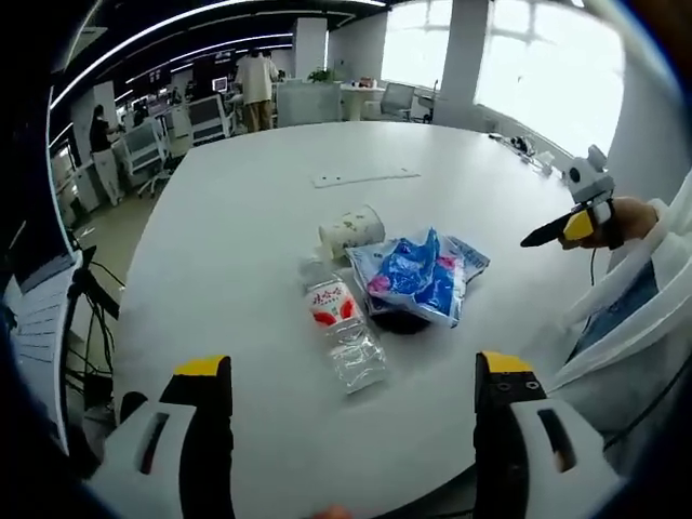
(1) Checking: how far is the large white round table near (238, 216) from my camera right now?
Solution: about 0.412 m
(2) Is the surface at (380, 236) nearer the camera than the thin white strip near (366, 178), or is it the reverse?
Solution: the surface at (380, 236)
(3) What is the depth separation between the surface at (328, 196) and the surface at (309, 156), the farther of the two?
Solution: about 0.155 m
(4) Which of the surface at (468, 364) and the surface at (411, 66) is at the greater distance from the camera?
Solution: the surface at (411, 66)
